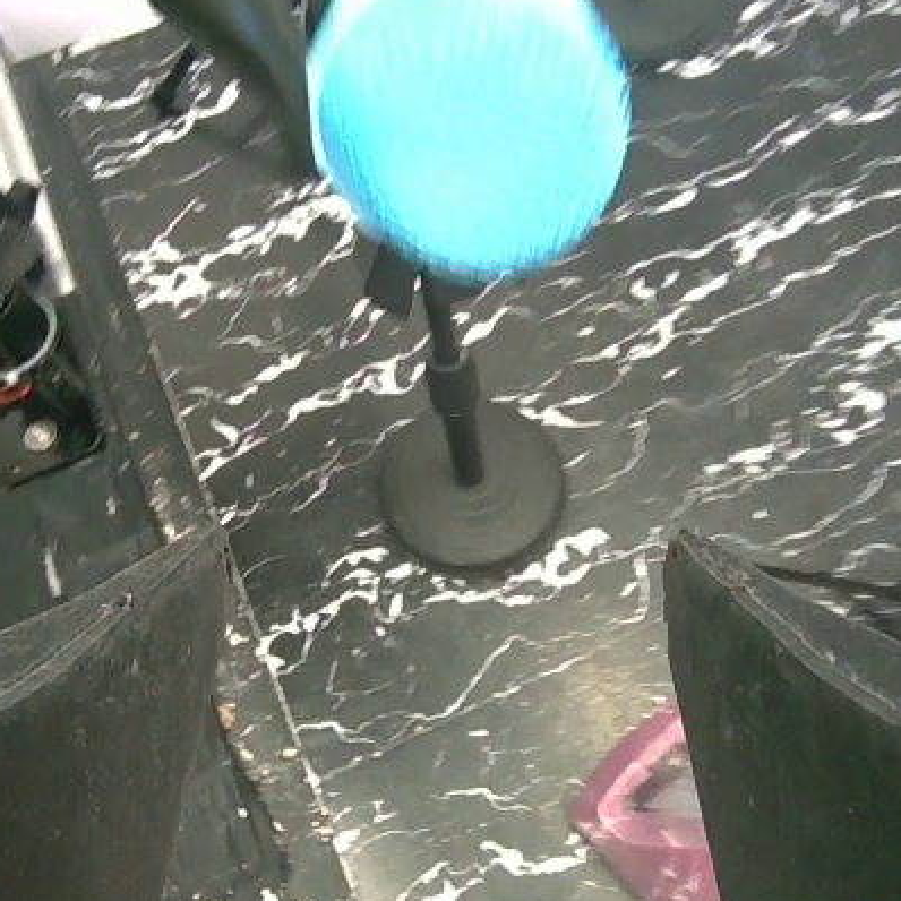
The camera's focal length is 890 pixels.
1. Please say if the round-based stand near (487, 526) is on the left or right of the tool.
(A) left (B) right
(B) right
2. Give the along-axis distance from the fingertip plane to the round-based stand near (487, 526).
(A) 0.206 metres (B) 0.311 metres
(A) 0.206 metres
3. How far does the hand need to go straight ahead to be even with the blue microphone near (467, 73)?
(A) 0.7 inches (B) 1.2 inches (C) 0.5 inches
(B) 1.2 inches
